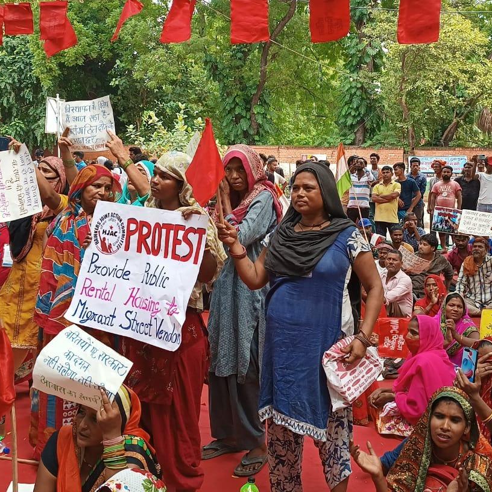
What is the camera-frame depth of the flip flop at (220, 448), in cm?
443.9
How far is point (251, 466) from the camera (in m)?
4.191
